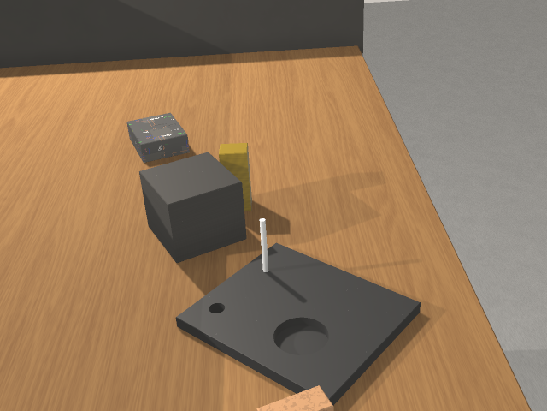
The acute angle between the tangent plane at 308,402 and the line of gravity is 90°.
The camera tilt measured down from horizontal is 31°.
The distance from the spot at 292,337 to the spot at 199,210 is 19.2 cm.
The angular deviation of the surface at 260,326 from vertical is 90°.
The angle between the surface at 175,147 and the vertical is 0°.
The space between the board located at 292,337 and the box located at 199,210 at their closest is 4.6 cm.
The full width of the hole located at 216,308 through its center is 1.7 cm.
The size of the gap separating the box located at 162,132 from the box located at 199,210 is 16.7 cm.
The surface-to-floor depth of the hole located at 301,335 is 1.0 cm.
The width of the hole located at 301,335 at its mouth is 5.4 cm.
